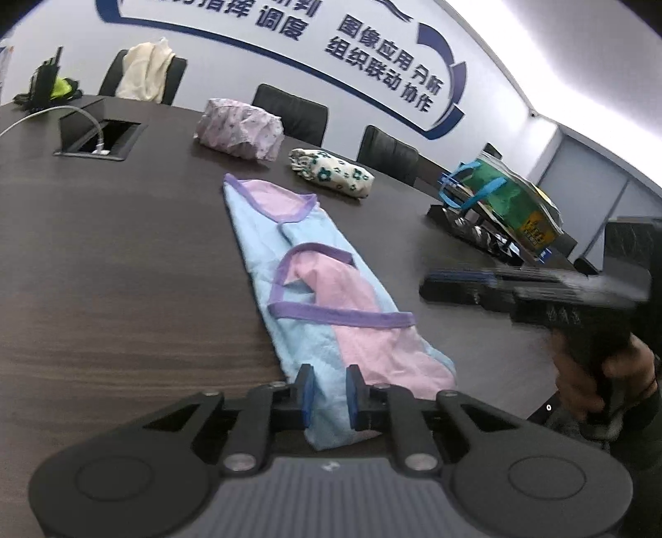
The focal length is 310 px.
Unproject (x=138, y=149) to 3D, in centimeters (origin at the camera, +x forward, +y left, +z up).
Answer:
(41.0, 31.3, 20.5)

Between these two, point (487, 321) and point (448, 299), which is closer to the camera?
point (448, 299)

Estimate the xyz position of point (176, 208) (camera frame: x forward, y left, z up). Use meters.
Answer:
(0.303, 0.167, 0.069)

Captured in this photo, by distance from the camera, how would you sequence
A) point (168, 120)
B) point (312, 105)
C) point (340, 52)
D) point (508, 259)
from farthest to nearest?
1. point (340, 52)
2. point (312, 105)
3. point (508, 259)
4. point (168, 120)

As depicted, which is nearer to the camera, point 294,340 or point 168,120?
point 294,340

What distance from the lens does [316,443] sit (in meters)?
0.147

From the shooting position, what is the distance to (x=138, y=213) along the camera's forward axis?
263mm

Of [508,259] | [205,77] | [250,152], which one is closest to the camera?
[250,152]

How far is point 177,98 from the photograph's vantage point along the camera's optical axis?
6.794ft

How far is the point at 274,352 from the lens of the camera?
0.199 m

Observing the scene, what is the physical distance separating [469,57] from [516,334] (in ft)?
12.459

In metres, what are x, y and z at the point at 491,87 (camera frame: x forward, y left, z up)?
(3.150, -2.074, 2.444)

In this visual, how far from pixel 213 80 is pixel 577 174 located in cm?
472.4

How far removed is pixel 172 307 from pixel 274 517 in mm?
181

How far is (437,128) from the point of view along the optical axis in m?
3.308

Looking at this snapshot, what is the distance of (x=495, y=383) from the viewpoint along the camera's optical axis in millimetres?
293

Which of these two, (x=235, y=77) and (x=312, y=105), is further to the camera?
(x=235, y=77)

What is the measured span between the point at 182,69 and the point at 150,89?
0.831ft

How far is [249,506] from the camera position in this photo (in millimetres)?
40

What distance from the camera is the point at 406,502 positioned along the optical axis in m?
0.042

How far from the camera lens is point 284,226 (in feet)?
1.152

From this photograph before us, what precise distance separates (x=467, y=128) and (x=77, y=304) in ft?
14.016

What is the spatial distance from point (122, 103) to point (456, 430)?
3.519 ft
